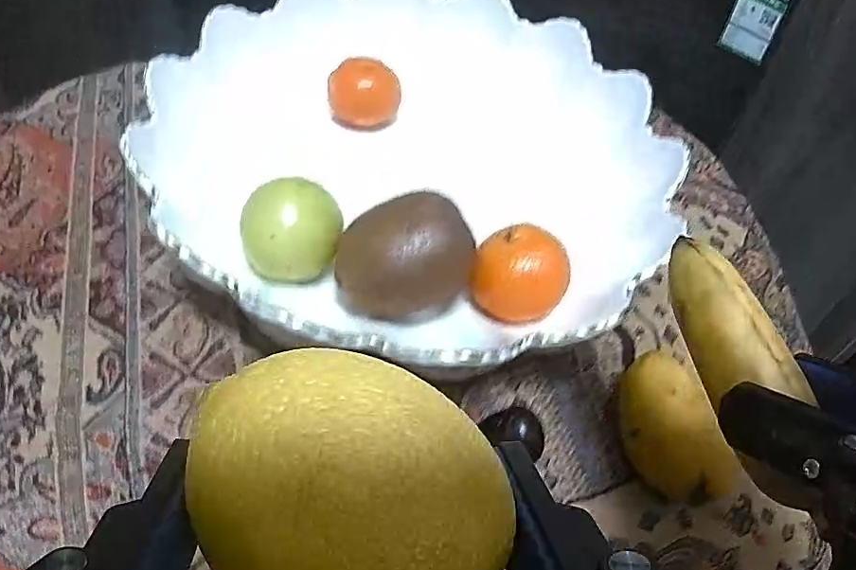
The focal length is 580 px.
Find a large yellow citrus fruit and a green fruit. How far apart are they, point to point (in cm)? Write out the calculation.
Large yellow citrus fruit: pixel (348, 501), depth: about 7.9 cm
Green fruit: pixel (291, 229), depth: about 25.5 cm
Difference across the image: about 6.5 cm
Depth difference = 25.5 - 7.9 = 17.6 cm
Straight-line distance = sqrt(difference across the image^2 + depth difference^2) = sqrt(6.5^2 + 17.6^2) = 18.8 cm
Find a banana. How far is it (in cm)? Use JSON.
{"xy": [727, 323], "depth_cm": 14.9}
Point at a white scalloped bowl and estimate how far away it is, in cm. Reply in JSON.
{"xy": [201, 78], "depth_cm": 31.1}
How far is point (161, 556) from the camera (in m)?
0.08
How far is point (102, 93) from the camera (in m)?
0.39
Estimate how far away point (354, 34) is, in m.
0.36
